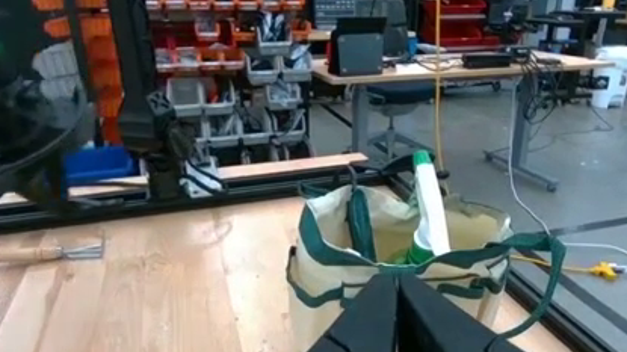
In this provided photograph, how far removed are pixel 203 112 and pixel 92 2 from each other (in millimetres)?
779

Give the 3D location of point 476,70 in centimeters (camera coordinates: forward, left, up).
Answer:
(256.2, -86.8, 55.7)

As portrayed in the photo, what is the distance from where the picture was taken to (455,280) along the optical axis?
1.231 feet

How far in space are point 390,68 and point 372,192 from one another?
2.160m

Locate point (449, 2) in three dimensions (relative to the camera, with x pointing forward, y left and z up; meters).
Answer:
(4.890, -1.369, 1.728)

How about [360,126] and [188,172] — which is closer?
[188,172]

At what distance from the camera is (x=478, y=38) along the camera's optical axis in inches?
188.05

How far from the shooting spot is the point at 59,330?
507 mm

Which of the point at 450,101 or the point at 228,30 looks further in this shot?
the point at 450,101

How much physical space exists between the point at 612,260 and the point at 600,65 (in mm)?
1353

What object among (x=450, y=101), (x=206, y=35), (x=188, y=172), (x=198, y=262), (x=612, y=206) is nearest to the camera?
(x=198, y=262)

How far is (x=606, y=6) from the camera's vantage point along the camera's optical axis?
4.786m

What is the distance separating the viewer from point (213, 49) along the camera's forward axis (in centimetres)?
233.5

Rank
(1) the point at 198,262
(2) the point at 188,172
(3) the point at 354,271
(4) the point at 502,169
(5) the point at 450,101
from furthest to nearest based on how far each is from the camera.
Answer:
(5) the point at 450,101 > (4) the point at 502,169 > (2) the point at 188,172 > (1) the point at 198,262 > (3) the point at 354,271

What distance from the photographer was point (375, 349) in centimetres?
6.7

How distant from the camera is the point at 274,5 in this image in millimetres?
2276

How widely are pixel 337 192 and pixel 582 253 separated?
86.46 inches

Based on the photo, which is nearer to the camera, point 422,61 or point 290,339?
point 290,339

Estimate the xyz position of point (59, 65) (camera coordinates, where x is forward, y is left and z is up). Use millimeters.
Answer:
(2581, 1281, 554)

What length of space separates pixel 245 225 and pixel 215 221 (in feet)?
0.161

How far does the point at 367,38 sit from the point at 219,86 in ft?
2.454

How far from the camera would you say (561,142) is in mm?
3810

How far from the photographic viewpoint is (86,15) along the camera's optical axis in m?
2.500
